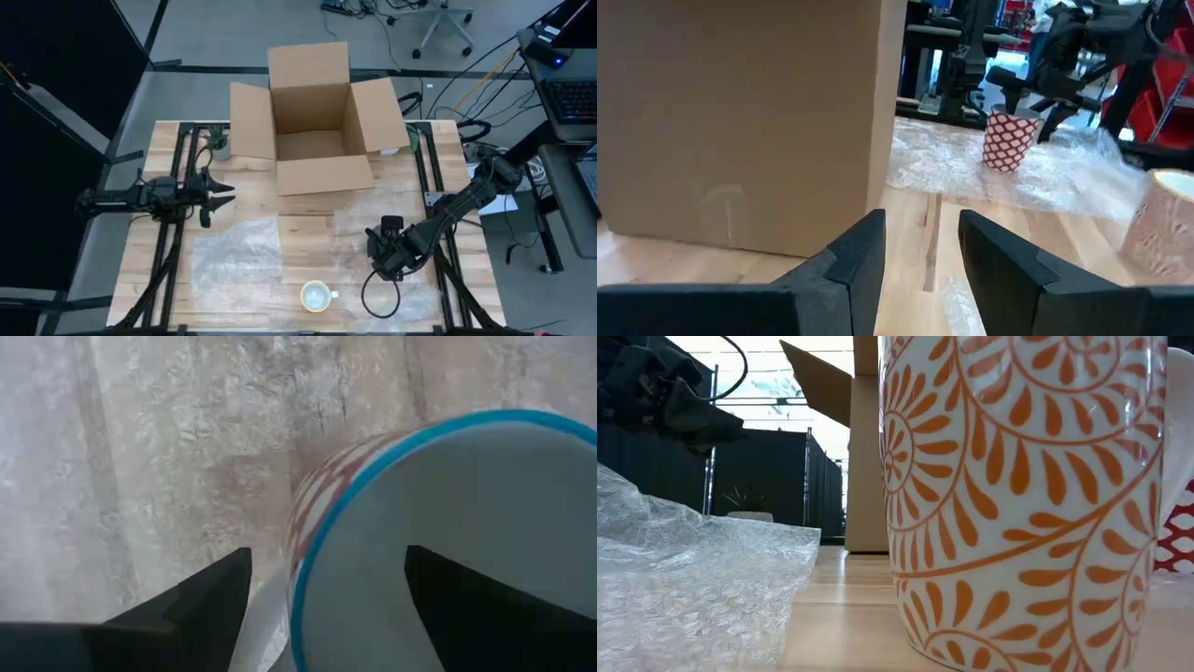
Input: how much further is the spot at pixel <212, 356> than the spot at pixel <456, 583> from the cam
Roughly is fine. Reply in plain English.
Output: Close to 64 mm.
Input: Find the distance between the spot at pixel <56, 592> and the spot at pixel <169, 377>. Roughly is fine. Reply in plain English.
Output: It comes to 121 mm.
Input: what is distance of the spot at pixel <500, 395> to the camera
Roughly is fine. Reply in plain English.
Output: 160 mm from the camera.
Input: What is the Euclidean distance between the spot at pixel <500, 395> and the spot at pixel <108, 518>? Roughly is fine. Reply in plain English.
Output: 212 mm
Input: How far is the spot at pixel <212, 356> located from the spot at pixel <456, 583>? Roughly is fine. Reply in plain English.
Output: roughly 137 mm
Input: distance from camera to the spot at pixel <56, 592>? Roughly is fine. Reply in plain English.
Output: The spot at pixel <56, 592> sits about 151 mm away.
